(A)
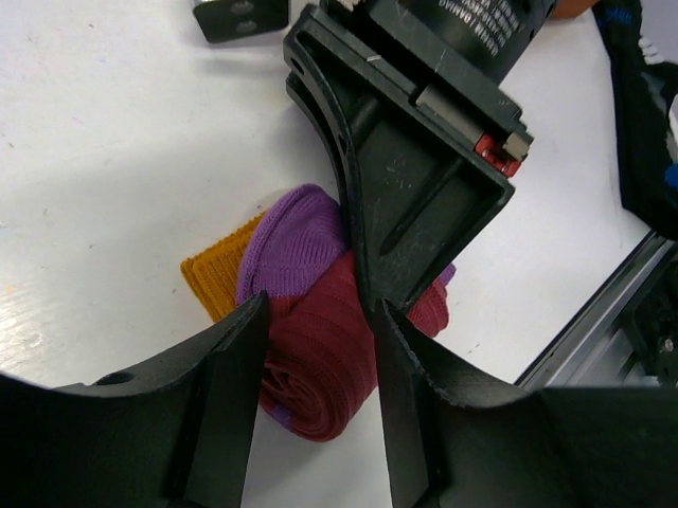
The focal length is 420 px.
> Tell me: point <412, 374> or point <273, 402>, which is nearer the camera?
point <412, 374>
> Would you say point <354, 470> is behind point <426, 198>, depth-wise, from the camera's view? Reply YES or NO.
YES
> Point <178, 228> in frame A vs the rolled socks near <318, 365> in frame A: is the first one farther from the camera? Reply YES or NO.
YES
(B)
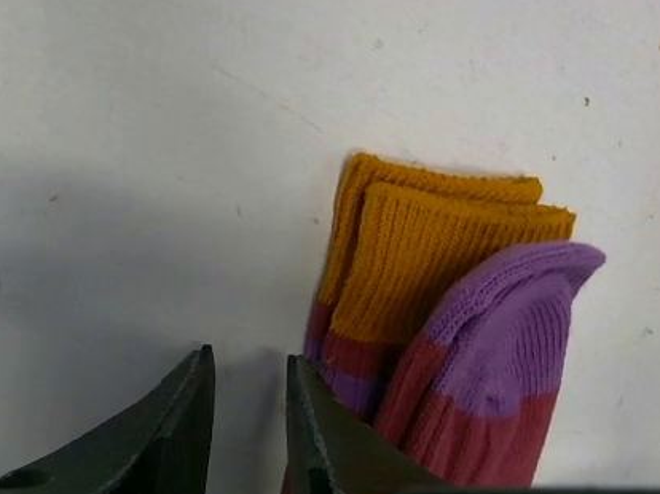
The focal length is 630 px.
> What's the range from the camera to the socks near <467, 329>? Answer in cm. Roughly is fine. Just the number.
15
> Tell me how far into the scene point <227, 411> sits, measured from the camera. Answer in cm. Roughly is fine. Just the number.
16
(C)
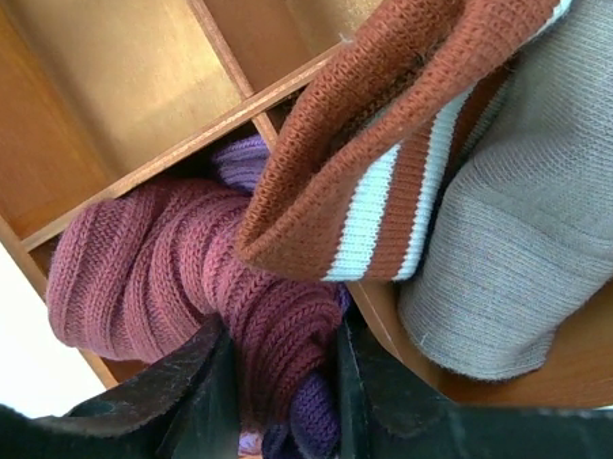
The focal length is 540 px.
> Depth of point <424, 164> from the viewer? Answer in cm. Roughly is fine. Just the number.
10
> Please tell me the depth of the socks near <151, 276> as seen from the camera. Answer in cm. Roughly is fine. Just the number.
12
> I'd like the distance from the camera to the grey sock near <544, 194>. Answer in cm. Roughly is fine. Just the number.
10
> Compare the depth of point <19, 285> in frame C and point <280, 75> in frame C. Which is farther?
point <19, 285> in frame C
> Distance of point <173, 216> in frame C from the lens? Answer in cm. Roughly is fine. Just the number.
12
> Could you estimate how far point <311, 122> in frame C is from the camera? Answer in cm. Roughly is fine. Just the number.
8
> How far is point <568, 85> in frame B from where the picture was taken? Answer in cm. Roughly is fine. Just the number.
21
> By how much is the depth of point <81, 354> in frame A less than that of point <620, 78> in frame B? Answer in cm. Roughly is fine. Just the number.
8
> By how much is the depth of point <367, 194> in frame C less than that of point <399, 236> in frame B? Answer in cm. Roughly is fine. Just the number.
7
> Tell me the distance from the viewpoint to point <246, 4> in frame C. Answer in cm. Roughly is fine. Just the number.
12
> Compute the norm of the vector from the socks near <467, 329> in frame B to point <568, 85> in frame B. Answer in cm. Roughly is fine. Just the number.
10
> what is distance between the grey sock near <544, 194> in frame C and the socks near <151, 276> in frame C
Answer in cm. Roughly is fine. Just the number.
9
